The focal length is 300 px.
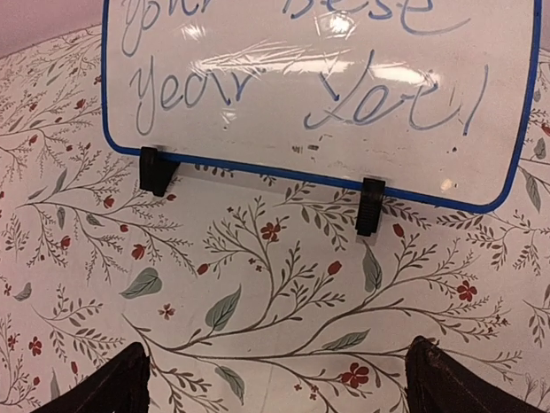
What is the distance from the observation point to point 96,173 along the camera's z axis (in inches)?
9.23

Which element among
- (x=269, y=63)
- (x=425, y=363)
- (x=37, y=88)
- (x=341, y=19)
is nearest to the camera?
(x=425, y=363)

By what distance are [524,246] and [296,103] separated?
19.6 centimetres

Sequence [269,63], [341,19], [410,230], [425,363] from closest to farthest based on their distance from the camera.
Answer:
[425,363]
[341,19]
[269,63]
[410,230]

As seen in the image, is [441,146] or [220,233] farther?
[220,233]

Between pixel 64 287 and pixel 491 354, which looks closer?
pixel 491 354

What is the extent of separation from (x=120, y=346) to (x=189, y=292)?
0.07 meters

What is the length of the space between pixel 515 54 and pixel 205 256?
233 mm

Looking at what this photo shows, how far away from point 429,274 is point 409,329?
0.04 m

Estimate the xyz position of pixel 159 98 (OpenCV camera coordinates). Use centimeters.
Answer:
(-7.9, -7.4, 19.0)

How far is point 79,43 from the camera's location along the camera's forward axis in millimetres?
350

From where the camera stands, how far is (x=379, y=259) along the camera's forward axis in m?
0.18

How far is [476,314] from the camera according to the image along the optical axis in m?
0.16

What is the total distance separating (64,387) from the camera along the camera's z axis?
0.16 metres

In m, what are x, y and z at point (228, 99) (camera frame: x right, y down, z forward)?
(-0.029, -0.066, 0.179)

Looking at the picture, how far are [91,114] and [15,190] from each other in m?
0.12

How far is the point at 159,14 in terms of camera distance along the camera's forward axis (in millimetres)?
166

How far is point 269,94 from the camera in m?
0.17

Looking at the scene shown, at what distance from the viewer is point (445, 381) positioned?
0.06 meters

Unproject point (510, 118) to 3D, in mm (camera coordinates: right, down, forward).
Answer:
(139, -52, 136)

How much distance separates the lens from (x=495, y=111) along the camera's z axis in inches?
5.40

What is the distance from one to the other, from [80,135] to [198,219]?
175 millimetres

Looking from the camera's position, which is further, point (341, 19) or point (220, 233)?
point (220, 233)
